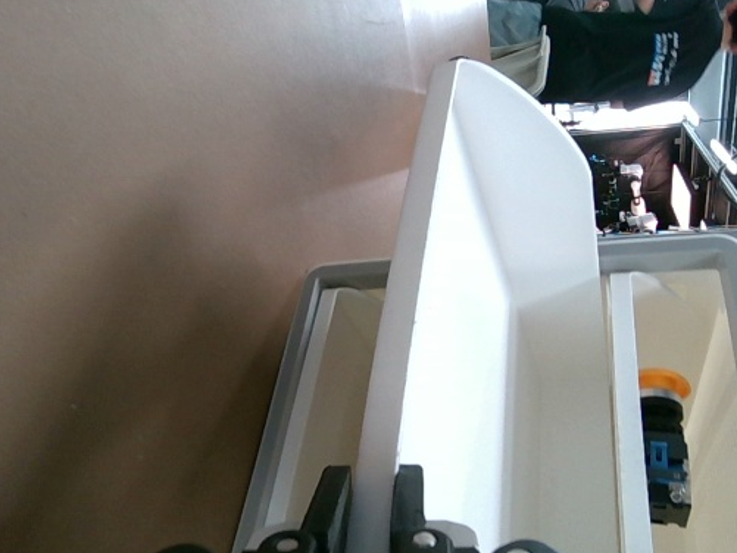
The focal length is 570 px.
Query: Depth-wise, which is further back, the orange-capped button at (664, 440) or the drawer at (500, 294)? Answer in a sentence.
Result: Between the orange-capped button at (664, 440) and the drawer at (500, 294), the one lying at greater depth is the drawer.
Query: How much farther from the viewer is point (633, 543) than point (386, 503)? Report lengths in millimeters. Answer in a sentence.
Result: Relative to the camera, point (633, 543) is deeper than point (386, 503) by 113 mm.
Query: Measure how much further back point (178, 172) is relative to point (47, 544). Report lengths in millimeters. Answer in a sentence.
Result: Point (178, 172) is farther from the camera than point (47, 544) by 76 mm.
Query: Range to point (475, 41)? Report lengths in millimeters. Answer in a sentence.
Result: The depth of point (475, 41) is 1205 mm.
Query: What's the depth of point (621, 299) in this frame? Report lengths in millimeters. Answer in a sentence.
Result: From where the picture was taken, point (621, 299) is about 338 mm away.
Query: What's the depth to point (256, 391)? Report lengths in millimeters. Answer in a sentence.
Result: The depth of point (256, 391) is 355 mm.
